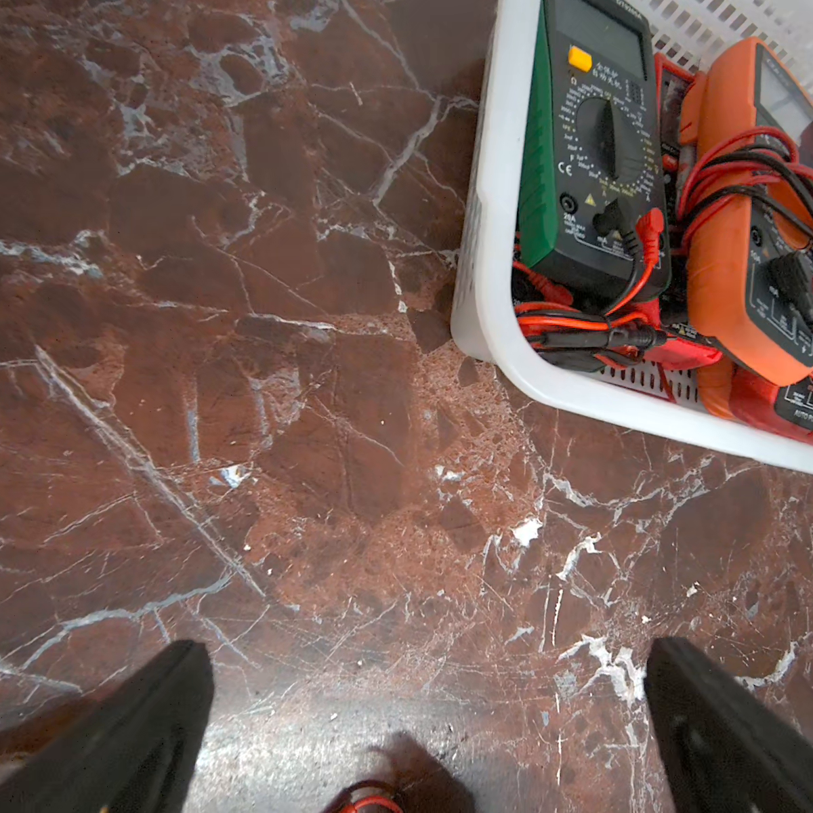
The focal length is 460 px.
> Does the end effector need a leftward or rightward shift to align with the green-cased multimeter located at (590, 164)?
Going by the photo, right.
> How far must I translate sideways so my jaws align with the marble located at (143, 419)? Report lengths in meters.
That's 0.126 meters to the left.
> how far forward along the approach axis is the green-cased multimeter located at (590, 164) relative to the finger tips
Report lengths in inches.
The green-cased multimeter located at (590, 164): 7.0 inches.
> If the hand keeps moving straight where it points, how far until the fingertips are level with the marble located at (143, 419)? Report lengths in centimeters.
About 11.5 centimeters, forward only.
